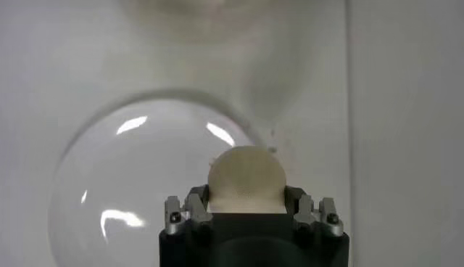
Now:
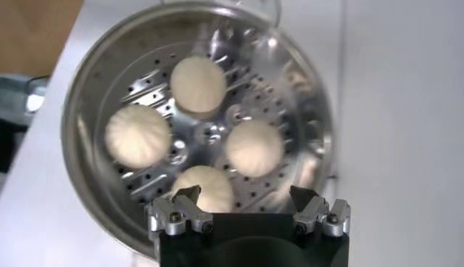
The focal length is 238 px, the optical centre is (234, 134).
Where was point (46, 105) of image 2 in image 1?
out of view
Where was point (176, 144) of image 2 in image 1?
out of view
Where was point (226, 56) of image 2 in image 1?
out of view
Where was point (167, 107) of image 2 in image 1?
out of view
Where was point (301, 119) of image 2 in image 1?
out of view
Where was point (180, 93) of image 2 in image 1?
out of view
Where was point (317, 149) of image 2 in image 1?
out of view
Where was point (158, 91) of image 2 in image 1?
out of view
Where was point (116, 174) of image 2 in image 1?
out of view
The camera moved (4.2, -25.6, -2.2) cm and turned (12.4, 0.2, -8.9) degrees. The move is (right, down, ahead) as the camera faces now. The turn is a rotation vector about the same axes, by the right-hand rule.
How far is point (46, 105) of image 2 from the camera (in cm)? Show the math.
In image 1: out of view, so can't triangulate
Depth ≈ 43.3 cm
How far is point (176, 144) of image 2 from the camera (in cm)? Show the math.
In image 1: out of view, so can't triangulate
Depth ≈ 31.9 cm
